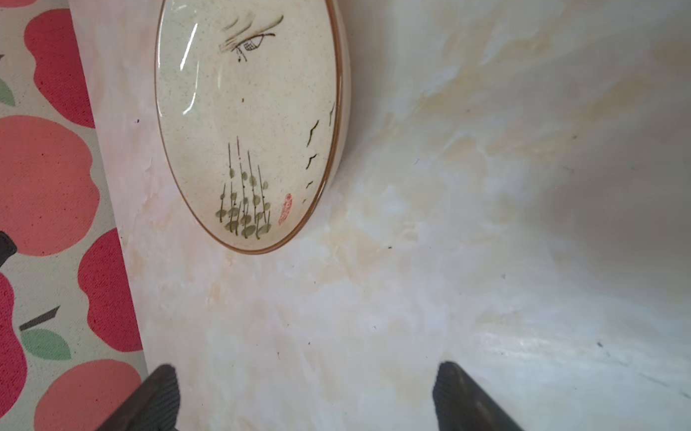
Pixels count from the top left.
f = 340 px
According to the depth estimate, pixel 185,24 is eight inches from the camera.
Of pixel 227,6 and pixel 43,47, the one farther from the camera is pixel 43,47.
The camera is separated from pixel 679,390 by five inches.
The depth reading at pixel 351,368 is eight inches.
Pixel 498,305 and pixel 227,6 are nine inches apart.
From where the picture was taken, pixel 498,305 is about six inches away.
